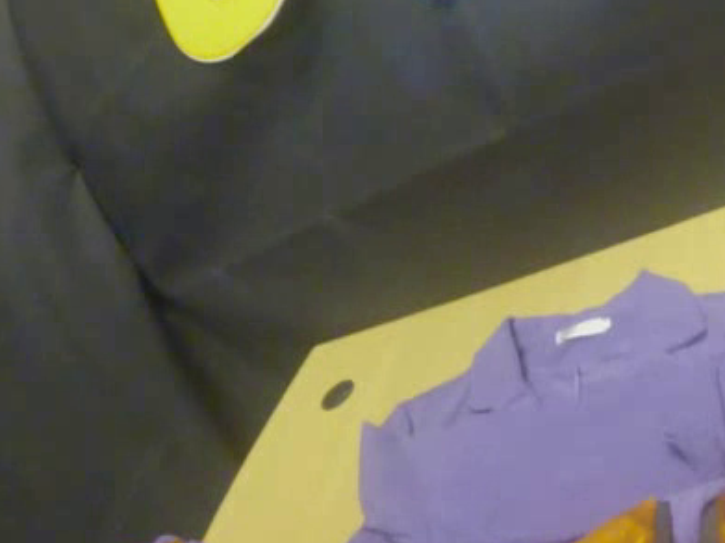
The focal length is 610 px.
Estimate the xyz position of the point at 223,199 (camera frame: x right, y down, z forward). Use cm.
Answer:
(-22.2, -11.3, 89.6)

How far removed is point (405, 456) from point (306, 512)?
148 millimetres

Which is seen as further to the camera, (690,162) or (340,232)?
(340,232)

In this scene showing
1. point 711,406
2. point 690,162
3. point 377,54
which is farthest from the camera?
point 377,54

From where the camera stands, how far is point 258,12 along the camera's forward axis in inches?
26.72

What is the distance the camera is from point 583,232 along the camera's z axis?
0.618m

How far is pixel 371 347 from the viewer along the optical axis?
792 millimetres

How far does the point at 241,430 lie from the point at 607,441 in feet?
3.401

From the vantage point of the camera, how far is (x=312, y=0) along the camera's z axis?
637mm

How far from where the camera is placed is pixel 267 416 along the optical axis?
1194mm

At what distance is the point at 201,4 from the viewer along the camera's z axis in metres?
0.724

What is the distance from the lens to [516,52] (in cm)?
53.9

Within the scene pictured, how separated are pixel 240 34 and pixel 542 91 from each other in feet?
1.349

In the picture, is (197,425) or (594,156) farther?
(197,425)

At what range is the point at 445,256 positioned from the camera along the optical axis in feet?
2.405

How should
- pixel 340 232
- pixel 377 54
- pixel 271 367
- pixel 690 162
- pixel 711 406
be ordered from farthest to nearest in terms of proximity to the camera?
pixel 271 367 > pixel 340 232 > pixel 377 54 > pixel 690 162 > pixel 711 406

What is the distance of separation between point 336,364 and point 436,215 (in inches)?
10.86

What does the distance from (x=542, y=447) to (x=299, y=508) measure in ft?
0.983

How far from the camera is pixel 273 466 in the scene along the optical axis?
0.691 metres

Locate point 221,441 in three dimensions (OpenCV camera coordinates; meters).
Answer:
(-0.341, 0.391, 1.220)

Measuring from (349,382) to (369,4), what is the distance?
0.493 metres

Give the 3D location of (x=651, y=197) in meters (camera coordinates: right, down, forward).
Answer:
(0.294, -0.088, 0.553)

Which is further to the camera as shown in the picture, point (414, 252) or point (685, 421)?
point (414, 252)
